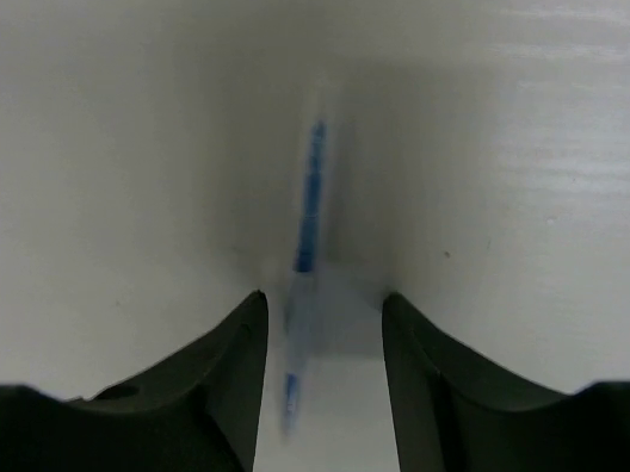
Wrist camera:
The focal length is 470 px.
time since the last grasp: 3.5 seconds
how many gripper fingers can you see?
two of them
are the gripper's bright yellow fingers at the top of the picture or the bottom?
they're at the bottom, but they're black, not yellow.
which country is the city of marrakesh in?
marrakesh is in morocco.
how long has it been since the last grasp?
it's been 3.5 seconds since the last grasp.
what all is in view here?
a thin blue pen-like stick on a pale surface, plus the gripper's fingers.
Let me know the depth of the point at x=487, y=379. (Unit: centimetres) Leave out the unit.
7.8
